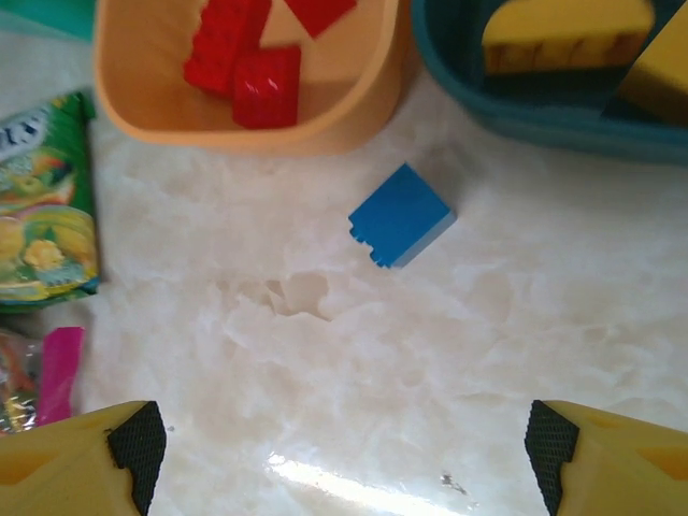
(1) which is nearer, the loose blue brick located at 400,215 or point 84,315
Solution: the loose blue brick located at 400,215
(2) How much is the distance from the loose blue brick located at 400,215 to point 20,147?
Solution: 28.5 cm
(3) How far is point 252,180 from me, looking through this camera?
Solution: 26.2 cm
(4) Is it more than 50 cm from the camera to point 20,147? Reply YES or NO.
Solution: NO
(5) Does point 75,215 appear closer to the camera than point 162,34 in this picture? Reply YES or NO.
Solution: NO
